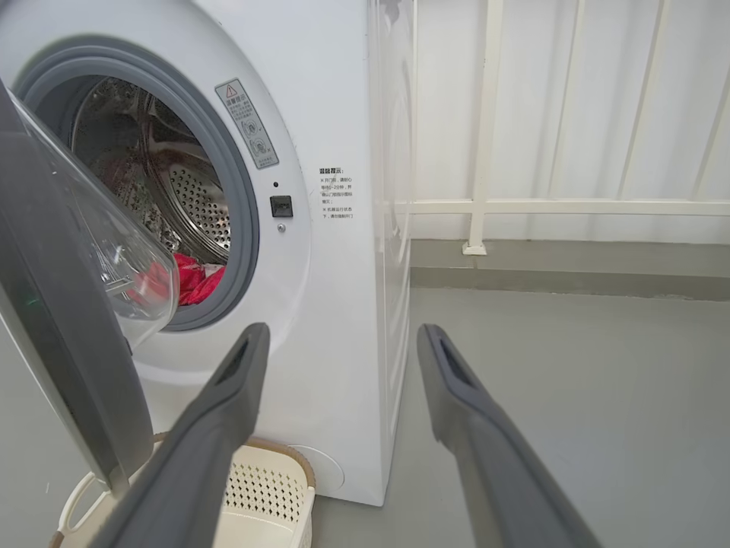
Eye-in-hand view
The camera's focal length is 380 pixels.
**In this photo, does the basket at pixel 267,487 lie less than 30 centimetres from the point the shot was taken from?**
no

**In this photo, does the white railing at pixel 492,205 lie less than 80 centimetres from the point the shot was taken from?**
no

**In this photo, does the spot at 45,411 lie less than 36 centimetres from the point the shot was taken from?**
no

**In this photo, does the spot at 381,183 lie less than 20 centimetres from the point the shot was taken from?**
no

